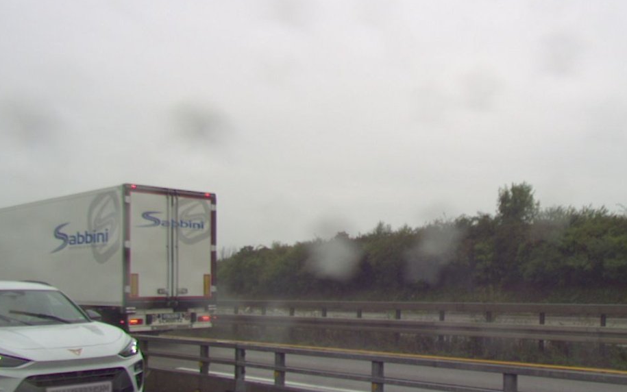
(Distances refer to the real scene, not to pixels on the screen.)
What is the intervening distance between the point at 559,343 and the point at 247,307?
818 centimetres

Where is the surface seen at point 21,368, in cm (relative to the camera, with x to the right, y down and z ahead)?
(-297, 174, 731)

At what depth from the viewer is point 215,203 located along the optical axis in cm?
1744

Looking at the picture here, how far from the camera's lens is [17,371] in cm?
730

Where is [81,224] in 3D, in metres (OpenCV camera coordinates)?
(-6.05, 0.79, 19.06)

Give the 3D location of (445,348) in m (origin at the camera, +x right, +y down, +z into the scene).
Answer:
(3.00, 3.33, 15.01)

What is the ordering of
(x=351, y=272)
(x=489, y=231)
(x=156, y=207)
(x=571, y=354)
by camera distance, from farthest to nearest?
(x=351, y=272), (x=489, y=231), (x=156, y=207), (x=571, y=354)

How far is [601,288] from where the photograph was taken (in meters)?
37.5

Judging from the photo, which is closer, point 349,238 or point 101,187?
point 101,187

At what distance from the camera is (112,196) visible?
17848 mm

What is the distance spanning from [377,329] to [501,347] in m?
3.33

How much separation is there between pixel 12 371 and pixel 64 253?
12995 millimetres

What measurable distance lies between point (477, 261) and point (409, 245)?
8.71 meters

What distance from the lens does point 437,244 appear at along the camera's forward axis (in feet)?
160

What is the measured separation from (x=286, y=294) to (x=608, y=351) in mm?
48565

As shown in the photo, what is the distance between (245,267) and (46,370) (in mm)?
10271

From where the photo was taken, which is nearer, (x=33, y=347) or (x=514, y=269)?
(x=33, y=347)

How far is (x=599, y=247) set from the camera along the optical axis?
3721cm

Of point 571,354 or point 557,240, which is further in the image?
point 557,240

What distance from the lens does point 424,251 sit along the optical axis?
48.2 metres

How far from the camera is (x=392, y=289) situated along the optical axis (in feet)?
166

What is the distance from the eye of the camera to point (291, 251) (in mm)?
66766

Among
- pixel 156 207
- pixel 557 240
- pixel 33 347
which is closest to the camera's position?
pixel 33 347
